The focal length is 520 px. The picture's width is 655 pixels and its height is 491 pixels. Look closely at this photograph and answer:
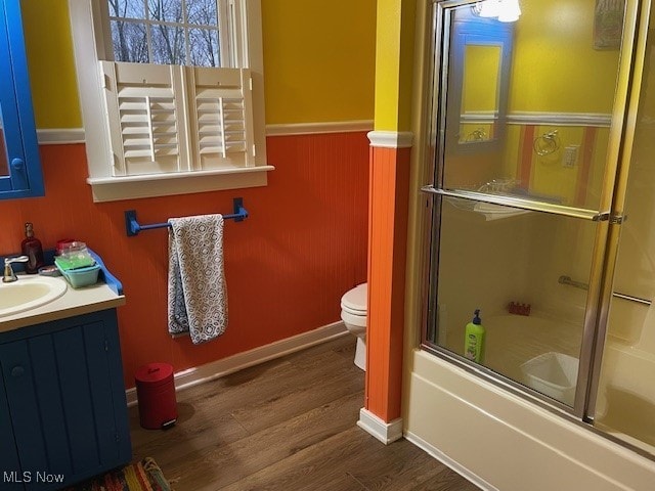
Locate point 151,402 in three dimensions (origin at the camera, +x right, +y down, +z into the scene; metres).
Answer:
(-0.76, 0.68, 2.24)

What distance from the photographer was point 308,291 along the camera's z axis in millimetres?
3004

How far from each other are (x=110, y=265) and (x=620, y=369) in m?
2.19

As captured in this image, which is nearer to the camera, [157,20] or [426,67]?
[426,67]

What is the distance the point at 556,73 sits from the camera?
7.02 feet

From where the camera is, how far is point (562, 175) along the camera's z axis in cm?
198

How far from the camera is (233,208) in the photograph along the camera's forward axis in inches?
102

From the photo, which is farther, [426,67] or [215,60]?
[215,60]

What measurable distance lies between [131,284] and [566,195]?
184 cm

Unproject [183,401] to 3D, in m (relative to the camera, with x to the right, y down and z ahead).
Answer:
(-0.69, 0.75, 2.50)

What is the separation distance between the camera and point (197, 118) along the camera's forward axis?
91.3 inches

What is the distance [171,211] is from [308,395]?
1.10 meters

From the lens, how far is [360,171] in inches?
120

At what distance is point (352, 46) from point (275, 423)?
199 cm

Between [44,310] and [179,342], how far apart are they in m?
0.94

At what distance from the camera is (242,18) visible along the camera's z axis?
241 cm

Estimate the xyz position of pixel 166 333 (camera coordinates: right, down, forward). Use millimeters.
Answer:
(-777, 427, 2498)

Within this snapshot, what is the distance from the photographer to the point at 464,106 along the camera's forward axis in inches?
77.3

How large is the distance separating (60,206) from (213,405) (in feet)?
3.70

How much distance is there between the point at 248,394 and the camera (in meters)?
2.56

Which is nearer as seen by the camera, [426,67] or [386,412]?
[426,67]
